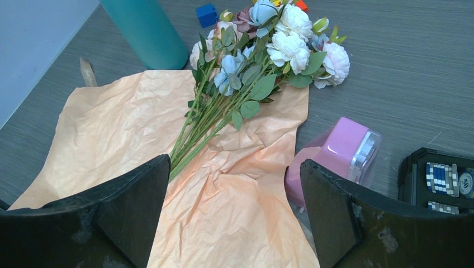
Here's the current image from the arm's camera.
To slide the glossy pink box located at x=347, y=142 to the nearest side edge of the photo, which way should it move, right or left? right
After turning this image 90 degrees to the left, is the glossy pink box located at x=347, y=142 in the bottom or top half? top
